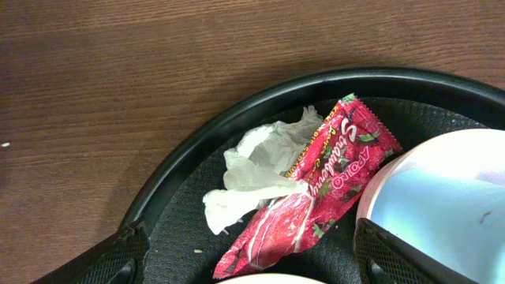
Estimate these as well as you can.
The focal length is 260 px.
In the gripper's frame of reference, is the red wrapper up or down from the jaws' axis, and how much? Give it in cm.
Up: 0.1 cm.

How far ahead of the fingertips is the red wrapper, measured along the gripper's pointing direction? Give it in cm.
7.2 cm.

